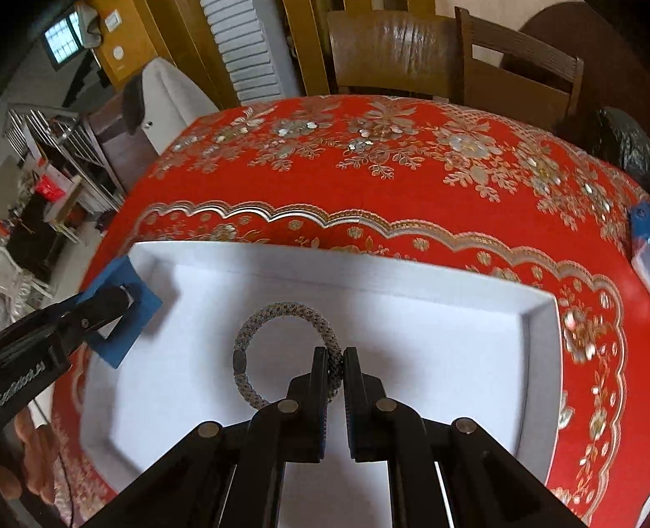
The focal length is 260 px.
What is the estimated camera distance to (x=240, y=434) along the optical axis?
0.061m

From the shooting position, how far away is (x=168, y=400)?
0.148 meters

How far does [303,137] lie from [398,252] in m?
0.190

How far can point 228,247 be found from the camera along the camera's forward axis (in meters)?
0.168

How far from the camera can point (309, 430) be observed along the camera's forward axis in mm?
63

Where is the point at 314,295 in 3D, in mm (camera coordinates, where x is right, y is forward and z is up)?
(-7, 172, -21)

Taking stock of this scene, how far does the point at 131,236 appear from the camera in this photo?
0.256 m

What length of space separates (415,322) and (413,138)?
0.211 metres

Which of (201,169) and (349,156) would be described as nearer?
(349,156)

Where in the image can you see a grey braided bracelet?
(260, 319)

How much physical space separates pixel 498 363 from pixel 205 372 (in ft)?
0.655

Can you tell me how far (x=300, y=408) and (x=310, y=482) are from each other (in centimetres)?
9.3

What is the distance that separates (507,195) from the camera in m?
0.197

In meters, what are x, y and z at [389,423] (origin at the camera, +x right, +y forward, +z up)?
(0.019, 0.064, -0.047)

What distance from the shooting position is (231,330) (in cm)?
16.9

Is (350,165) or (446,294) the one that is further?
(350,165)

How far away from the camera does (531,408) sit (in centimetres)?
10.2
